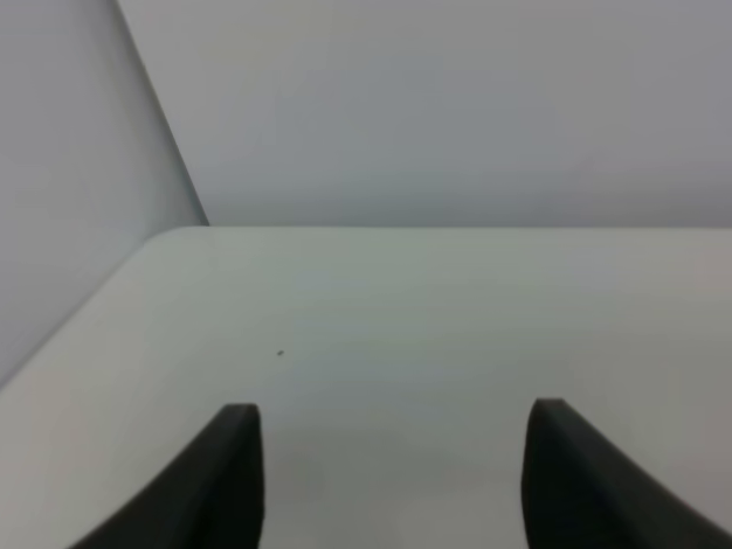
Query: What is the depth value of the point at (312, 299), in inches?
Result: 17.8 inches
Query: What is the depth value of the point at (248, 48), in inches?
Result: 20.1 inches
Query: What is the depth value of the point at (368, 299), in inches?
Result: 17.1 inches
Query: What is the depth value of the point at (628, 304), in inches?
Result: 14.7 inches
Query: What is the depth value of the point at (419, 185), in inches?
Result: 22.4 inches
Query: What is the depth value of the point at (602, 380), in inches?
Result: 13.2 inches
